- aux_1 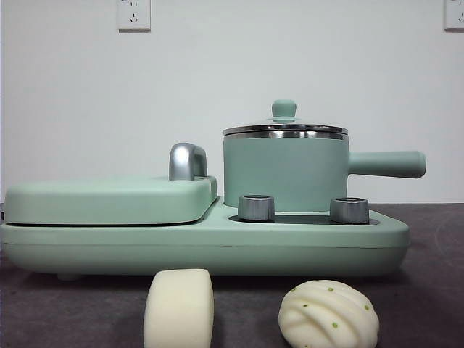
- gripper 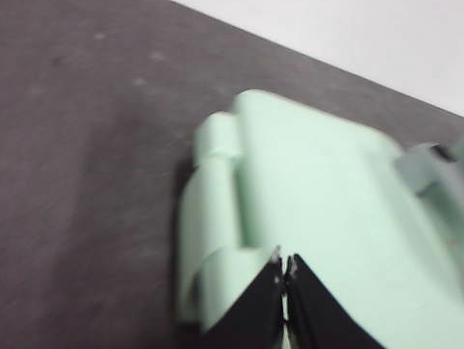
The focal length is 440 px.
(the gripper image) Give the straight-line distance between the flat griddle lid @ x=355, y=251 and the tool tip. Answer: Approximately 13.6 cm
